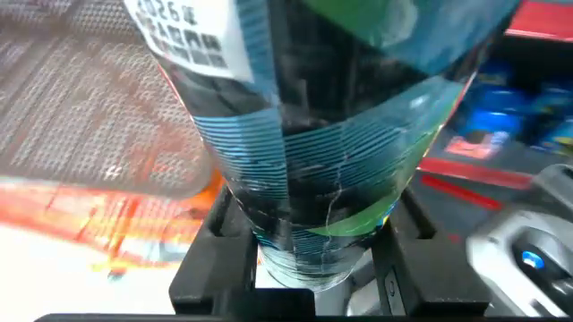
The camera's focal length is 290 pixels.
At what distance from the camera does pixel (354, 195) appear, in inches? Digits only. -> 2.3
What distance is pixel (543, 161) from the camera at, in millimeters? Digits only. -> 394
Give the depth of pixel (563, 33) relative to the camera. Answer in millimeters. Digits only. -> 400
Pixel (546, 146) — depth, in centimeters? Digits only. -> 39.8
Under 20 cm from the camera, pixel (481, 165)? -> nope
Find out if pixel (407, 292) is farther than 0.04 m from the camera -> yep
